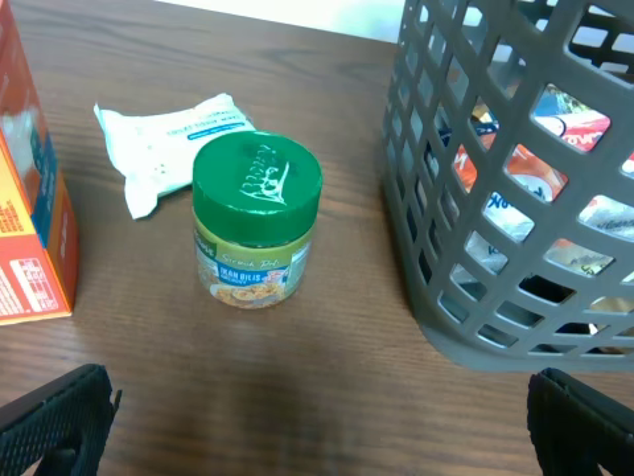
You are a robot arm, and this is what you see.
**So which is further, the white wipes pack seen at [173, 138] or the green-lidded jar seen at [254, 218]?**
The farther one is the white wipes pack.

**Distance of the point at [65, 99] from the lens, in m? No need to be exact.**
The point at [65, 99] sits about 0.37 metres away.

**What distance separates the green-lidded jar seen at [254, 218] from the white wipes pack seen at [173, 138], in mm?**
Around 133 millimetres.

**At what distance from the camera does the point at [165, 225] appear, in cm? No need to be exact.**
It's about 29 centimetres away.

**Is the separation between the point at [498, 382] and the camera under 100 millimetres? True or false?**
False.

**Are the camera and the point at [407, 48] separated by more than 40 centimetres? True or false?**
False.

